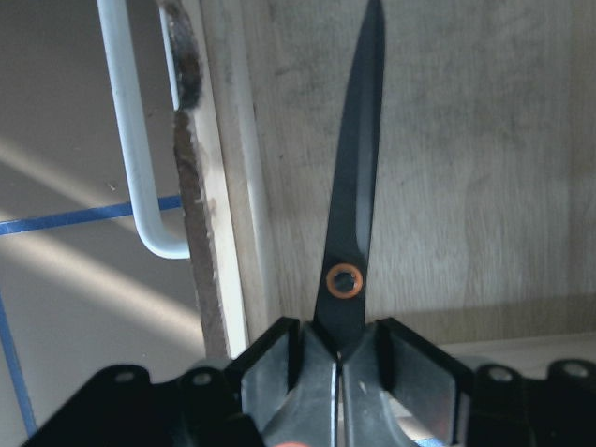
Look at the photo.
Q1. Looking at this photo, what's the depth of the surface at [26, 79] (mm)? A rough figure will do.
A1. 332 mm.

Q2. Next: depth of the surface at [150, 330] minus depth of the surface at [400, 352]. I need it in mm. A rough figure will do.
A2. 237 mm.

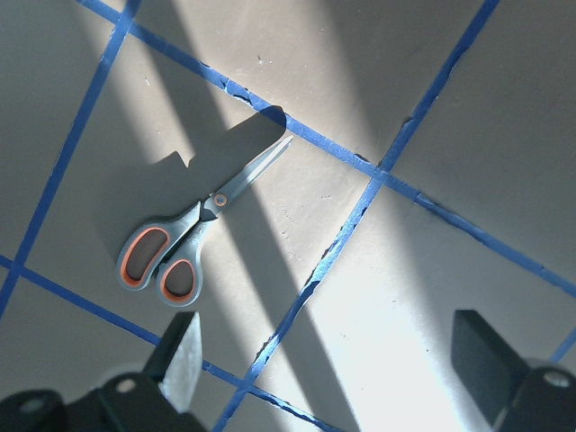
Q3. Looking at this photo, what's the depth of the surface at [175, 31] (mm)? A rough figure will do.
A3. 328 mm.

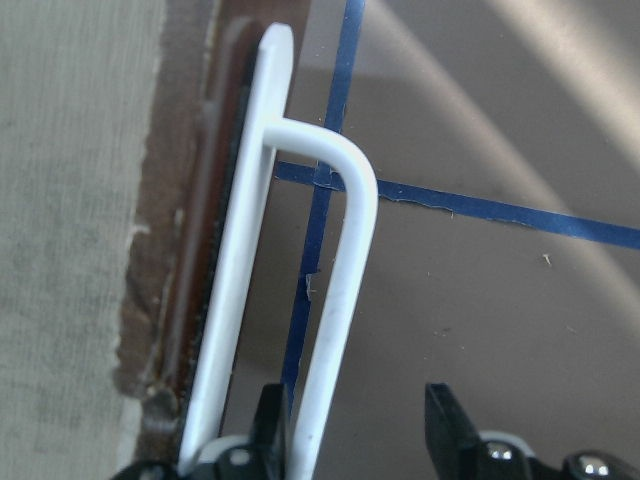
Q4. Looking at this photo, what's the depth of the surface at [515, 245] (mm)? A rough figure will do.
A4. 239 mm.

